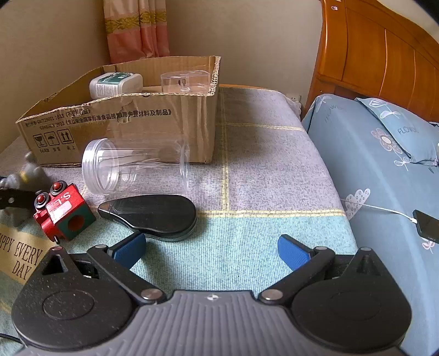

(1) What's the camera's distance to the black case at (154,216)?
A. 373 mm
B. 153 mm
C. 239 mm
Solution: B. 153 mm
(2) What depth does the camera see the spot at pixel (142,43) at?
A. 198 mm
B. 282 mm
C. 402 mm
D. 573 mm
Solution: D. 573 mm
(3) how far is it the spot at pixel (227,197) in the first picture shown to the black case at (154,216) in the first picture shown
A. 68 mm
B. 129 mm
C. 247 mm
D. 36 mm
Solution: A. 68 mm
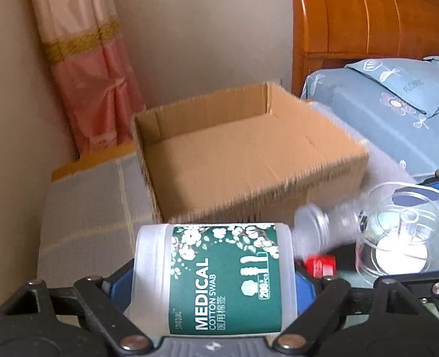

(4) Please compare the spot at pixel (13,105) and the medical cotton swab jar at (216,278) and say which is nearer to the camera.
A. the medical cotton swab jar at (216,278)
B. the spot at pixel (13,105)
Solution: A. the medical cotton swab jar at (216,278)
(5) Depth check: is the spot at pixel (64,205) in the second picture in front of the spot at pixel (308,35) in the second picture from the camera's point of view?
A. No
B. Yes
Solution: B. Yes
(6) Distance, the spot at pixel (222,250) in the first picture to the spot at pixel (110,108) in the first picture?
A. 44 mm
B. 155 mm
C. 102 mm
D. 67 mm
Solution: B. 155 mm
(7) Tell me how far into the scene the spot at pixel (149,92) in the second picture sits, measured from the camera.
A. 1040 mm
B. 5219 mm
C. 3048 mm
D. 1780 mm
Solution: A. 1040 mm
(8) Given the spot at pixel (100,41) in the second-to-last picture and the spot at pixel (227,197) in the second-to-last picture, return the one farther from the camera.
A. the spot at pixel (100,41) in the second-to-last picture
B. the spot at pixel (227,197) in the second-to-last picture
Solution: A. the spot at pixel (100,41) in the second-to-last picture
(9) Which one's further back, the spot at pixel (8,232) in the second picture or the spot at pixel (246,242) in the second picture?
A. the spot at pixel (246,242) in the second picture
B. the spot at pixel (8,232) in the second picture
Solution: B. the spot at pixel (8,232) in the second picture
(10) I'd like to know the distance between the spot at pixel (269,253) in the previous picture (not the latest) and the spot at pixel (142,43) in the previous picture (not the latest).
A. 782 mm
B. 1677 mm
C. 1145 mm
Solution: A. 782 mm
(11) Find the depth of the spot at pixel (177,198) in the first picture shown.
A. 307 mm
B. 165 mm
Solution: B. 165 mm
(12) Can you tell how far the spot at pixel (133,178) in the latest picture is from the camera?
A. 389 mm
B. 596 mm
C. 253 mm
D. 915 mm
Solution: A. 389 mm
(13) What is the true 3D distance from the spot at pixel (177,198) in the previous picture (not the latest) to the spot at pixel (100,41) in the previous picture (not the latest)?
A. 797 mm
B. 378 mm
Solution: A. 797 mm
